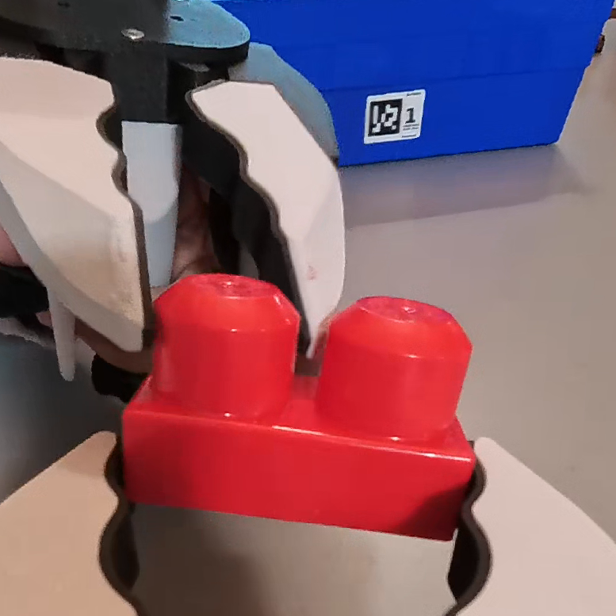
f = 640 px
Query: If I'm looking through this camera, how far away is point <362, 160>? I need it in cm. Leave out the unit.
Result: 49
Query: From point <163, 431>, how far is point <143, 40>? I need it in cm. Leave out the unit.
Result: 12
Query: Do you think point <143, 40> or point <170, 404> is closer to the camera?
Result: point <170, 404>
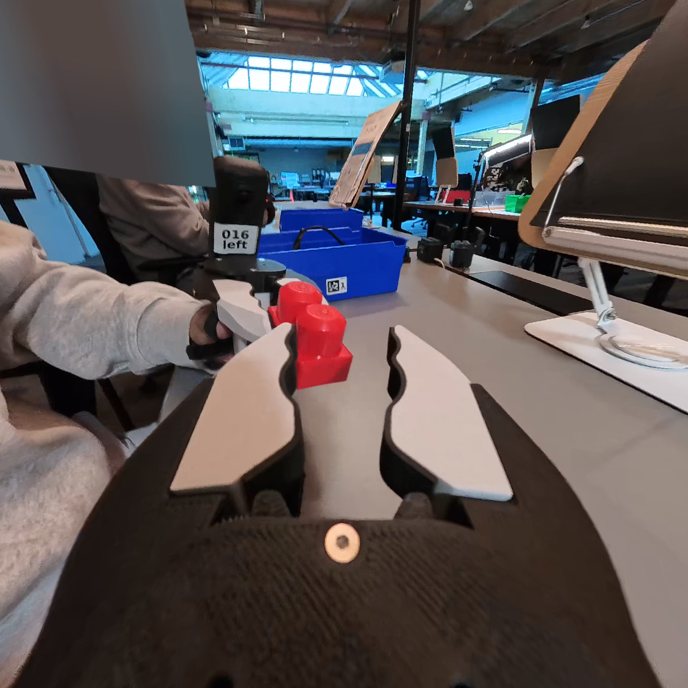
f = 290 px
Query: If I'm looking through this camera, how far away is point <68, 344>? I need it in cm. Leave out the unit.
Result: 30
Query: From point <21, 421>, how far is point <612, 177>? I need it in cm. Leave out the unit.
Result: 64
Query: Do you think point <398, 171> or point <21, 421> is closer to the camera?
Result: point <21, 421>
